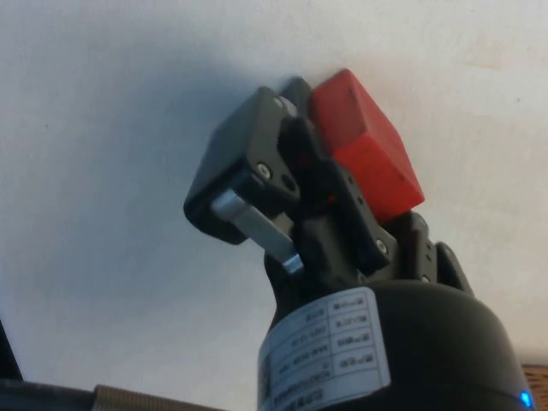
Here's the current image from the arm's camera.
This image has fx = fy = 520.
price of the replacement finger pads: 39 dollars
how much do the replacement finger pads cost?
they cost 39 dollars.
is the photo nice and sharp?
not really, it's a bit soft and the print on the label is too blurry to read.
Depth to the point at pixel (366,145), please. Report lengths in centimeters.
The point at pixel (366,145) sits about 19.4 cm away.
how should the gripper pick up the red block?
line the fingers up with two opposite flat sides and close gently so it doesn't twist.
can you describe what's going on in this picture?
a dark robotic gripper with a white printed label is seen over a pale, mostly bare surface. a red block sits right by its fingers. there's a bit of something brown and textured at the lower right edge, and a blue light glowing near the bottom corner.
